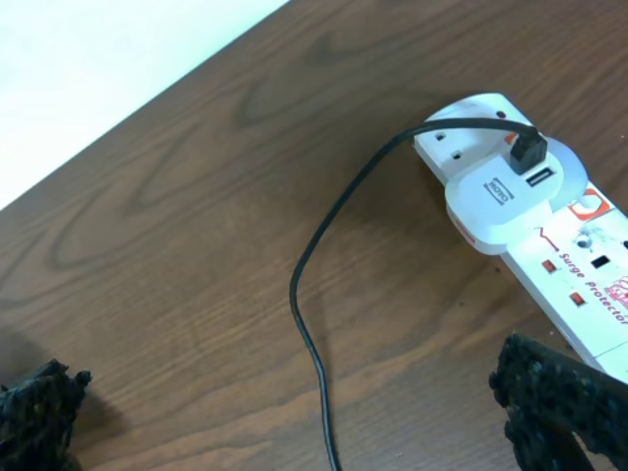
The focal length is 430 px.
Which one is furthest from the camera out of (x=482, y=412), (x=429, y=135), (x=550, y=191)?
(x=429, y=135)

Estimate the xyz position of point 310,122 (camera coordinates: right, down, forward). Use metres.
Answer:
(-0.004, -0.098, 0.369)

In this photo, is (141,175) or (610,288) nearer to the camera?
(610,288)

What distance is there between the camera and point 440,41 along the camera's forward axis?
0.358 meters

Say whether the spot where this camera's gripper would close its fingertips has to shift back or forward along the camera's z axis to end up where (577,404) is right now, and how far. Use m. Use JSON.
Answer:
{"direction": "back", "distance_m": 0.021}

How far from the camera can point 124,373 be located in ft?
1.133

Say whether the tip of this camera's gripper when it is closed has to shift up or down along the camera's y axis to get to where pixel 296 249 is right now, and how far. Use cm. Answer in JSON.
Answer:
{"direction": "up", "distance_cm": 2.4}

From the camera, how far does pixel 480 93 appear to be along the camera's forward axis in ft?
1.095

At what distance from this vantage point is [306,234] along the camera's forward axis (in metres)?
0.339

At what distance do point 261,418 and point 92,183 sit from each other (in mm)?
293

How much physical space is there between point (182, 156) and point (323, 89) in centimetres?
14.7

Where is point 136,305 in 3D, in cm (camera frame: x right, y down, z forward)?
(-15.8, 6.2, 36.2)

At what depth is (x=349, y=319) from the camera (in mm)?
309

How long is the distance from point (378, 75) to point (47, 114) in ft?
1.033

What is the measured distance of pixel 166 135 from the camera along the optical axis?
1.352ft

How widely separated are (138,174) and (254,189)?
0.133 m

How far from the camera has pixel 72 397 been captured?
8.8 centimetres

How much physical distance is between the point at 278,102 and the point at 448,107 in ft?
0.499

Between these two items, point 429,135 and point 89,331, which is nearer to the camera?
point 429,135

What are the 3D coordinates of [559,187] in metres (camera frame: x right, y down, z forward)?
(0.131, -0.026, 0.243)

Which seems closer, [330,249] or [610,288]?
[610,288]

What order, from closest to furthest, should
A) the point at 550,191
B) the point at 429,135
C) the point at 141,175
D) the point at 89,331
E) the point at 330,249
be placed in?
the point at 550,191 < the point at 429,135 < the point at 330,249 < the point at 89,331 < the point at 141,175

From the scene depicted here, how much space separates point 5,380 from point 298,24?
1.463 ft

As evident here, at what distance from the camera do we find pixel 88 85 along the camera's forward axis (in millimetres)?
385

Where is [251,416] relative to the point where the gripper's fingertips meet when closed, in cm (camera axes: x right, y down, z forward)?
(-3.5, 9.8, 21.2)

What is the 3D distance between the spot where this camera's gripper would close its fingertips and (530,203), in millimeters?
203

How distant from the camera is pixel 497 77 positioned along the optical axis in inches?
13.18
